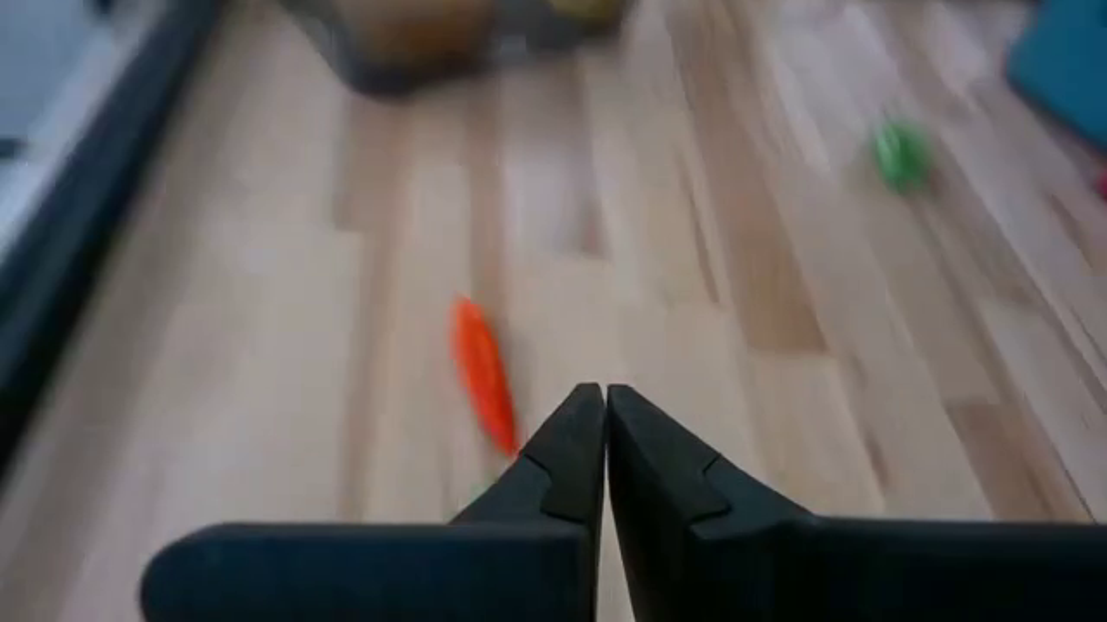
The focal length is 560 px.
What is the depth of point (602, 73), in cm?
30.7
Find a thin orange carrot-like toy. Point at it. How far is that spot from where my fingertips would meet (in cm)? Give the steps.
Where the fingertips would meet: at (609, 413), depth: about 11.0 cm
Thin orange carrot-like toy: at (486, 375), depth: about 18.9 cm
Forward = object depth - fingertip depth = 18.9 - 11.0 = 7.9 cm
Right of the fingertips: about -3.4 cm
Down from the fingertips: about 0.1 cm
Distance = sqrt(forward^2 + right^2 + down^2) = sqrt(7.9^2 + (-3.4)^2 + 0.1^2) = 8.6 cm
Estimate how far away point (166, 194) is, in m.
0.216
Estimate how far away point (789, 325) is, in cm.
23.4
